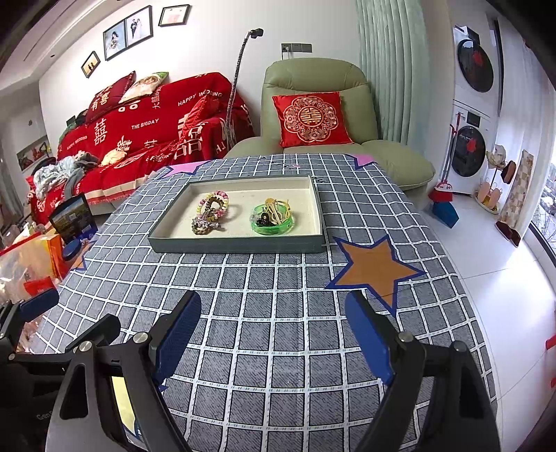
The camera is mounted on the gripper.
Q1. camera to the surface at column 408, row 162 distance pls
A1. 76.0 cm

Q2. How far is the surface at column 303, row 309 from me, looking through this camera?
A2. 24.5 cm

Q3. Is it the surface at column 320, row 376 or the surface at column 163, row 185 that's closer to the camera?
A3. the surface at column 320, row 376

Q4. how far between the surface at column 320, row 376 and the surface at column 303, row 309
A4. 8.5 cm

Q5. What distance separates the surface at column 298, row 158 from the camera?
A5. 62.6 cm

Q6. Checking: how far is the surface at column 420, row 99 from my camera right now?
A6. 75.9 cm

Q7. distance from camera to the surface at column 268, row 386?
A7. 17.8 cm

Q8. If you stretched a string from the surface at column 268, row 386 straight to the surface at column 298, row 158, how long would it be?
A8. 60.2 cm

